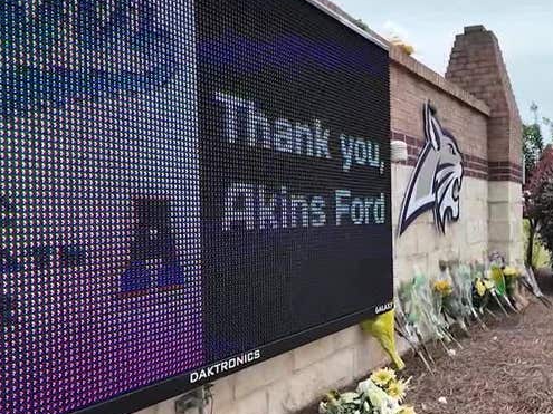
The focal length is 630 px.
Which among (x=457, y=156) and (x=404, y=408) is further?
(x=457, y=156)

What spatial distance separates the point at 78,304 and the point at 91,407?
0.32m

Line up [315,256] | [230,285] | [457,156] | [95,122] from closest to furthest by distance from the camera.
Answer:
[95,122] → [230,285] → [315,256] → [457,156]

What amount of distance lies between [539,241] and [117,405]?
9367 mm

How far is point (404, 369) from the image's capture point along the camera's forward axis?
4593mm

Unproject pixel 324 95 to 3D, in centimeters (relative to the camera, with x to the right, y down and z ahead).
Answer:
(26, -60, 335)

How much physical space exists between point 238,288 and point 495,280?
190 inches

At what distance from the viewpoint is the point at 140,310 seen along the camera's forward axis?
2.14 metres

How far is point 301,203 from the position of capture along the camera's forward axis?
10.1 feet

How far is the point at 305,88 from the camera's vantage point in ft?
10.4

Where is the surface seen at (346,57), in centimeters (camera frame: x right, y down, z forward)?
(41, -87, 363)

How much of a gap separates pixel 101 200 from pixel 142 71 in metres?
0.47

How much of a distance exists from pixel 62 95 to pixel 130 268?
0.57m

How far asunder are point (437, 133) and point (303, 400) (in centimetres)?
316

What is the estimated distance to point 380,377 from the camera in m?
3.78

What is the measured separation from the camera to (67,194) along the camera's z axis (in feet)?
6.22

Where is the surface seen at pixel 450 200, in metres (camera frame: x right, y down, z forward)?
(1.75, -0.07, 6.13)

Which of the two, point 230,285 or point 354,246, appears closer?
point 230,285

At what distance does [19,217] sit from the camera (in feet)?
5.84

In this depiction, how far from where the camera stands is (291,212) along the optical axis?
3000mm

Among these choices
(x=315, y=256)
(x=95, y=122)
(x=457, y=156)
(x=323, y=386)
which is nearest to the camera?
(x=95, y=122)

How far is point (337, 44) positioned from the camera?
3.53 meters

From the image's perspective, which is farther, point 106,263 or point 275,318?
point 275,318
